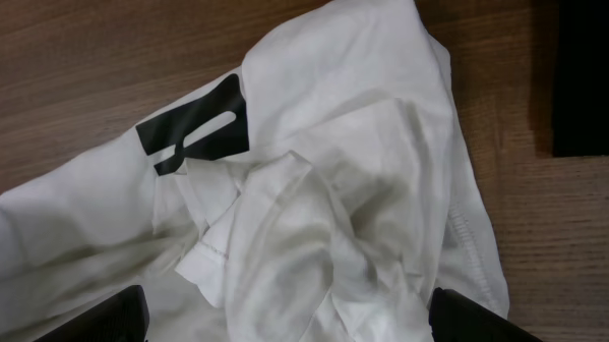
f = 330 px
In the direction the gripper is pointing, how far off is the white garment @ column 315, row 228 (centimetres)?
5.4 centimetres
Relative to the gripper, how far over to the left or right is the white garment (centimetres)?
right: 0.9 centimetres
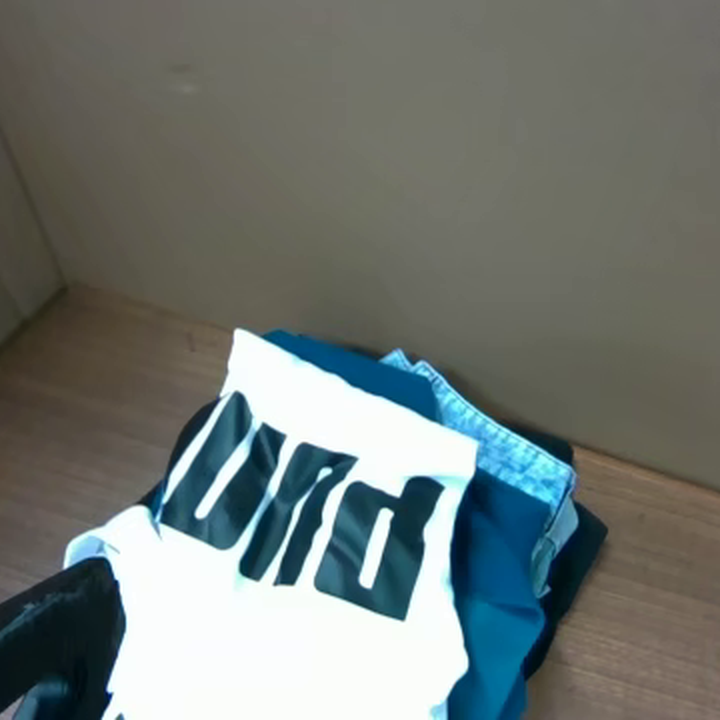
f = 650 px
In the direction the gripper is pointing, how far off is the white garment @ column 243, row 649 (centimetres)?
14.9 centimetres
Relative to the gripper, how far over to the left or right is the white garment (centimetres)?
left: 9.5 centimetres
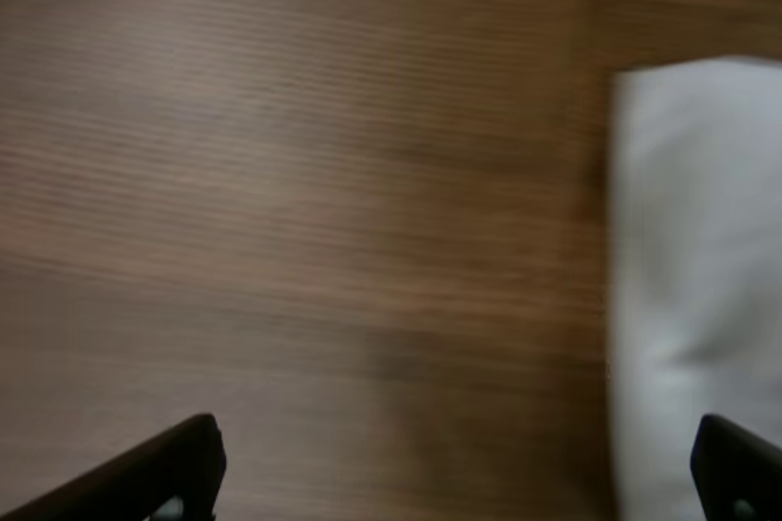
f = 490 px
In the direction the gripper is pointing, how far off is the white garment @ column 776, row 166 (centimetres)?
6.9 centimetres
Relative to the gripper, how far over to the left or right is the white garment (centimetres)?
right: 9.3 centimetres
